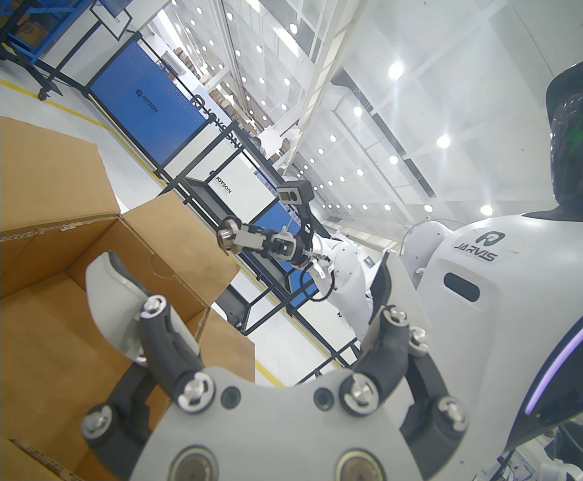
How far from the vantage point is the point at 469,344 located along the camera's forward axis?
0.27m

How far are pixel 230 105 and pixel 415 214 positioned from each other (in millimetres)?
6008

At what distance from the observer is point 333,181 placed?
6.82 metres

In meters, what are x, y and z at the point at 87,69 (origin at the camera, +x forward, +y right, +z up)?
(2.434, -2.356, 2.166)

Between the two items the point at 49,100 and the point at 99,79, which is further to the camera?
the point at 99,79

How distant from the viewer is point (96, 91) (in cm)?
265.3

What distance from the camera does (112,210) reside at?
1.108ft

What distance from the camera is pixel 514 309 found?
22.9cm

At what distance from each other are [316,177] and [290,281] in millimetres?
6067

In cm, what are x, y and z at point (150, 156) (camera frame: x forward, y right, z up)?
(287.5, -173.1, 119.1)

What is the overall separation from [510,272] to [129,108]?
377.1 cm

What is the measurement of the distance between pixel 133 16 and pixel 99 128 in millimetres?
1349

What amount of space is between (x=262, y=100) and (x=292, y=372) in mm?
6807

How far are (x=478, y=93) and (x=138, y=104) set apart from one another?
5472 mm

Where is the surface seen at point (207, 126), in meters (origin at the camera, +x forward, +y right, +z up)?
(2.872, -0.950, 1.572)

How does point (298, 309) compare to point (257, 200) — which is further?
point (298, 309)

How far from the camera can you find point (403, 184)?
233.75 inches

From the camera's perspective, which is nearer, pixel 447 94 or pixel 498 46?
pixel 498 46

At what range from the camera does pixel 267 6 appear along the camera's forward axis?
424.6 cm

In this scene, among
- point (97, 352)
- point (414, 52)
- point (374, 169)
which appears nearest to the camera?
point (97, 352)

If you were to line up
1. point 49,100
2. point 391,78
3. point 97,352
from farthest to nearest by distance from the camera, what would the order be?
point 391,78 > point 49,100 > point 97,352

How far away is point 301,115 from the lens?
594.5 cm

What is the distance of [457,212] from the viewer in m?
5.22
